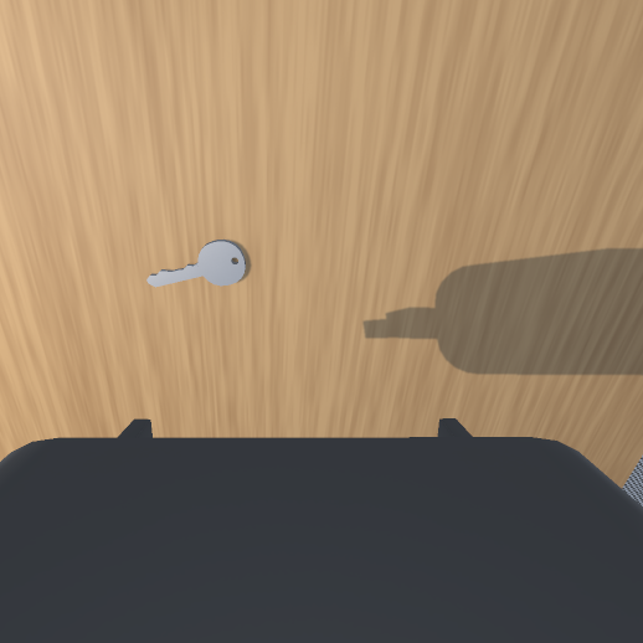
the key height off gripper centerline, wrist view (centimetres):
up 4.7
fingertip proximity winner the spot at <324, 269> vs the spot at <45, 427>:
spot at <324, 269>
side offset from the gripper to the key (centimetres):
left 4.8
axial distance tip to the key (centimetres):
9.6
